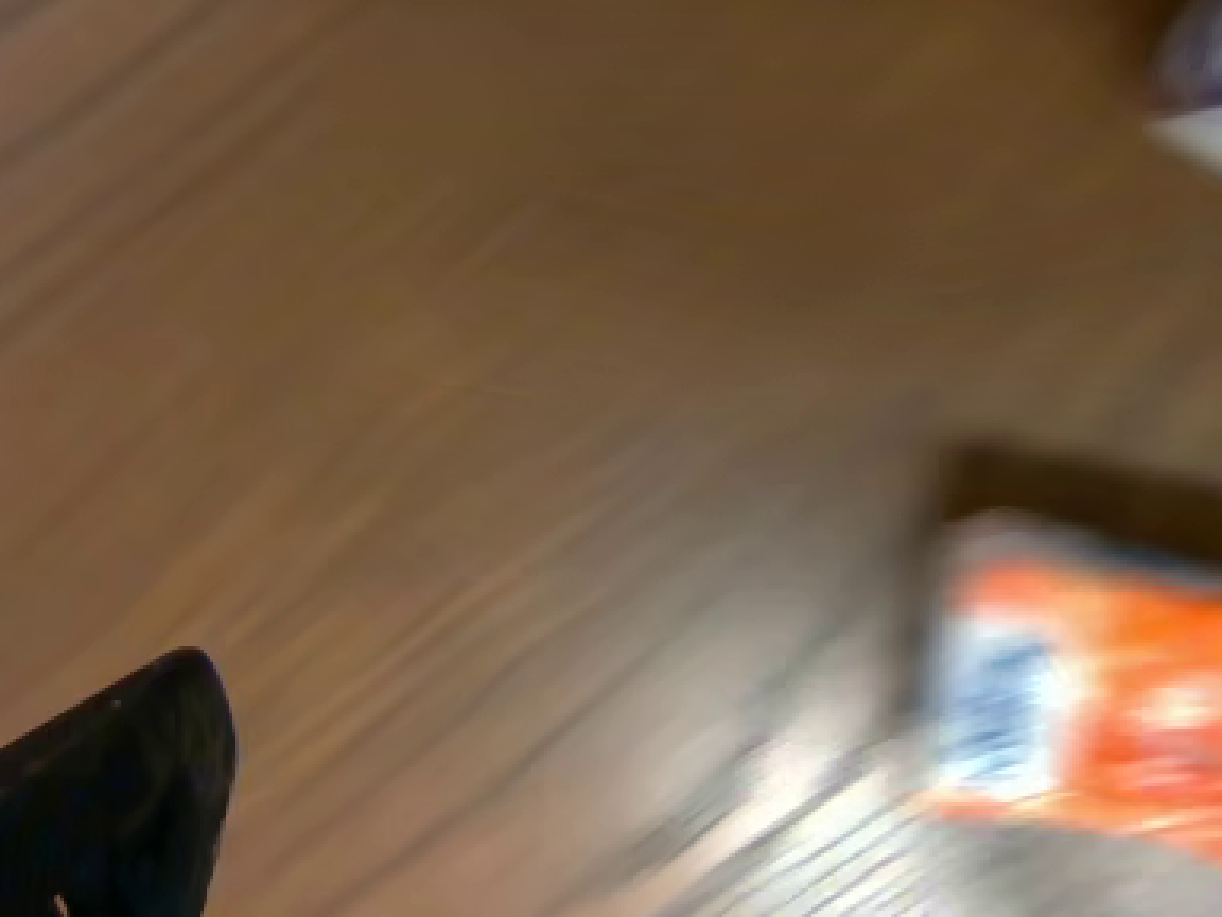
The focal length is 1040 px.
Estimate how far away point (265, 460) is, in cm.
22.4
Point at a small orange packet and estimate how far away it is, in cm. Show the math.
Position in the image: (1105, 647)
Opposite edges: (1102, 833), (1152, 557)
Apparent size = sqrt((1152 - 1102)^2 + (833 - 557)^2) = 280 px
Real size: about 5.2 cm
Depth = focal length * real size / apparent size = 1040 * 5.2 / 280 = 19.3 cm
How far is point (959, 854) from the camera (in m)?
0.225
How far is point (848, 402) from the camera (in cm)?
21.3
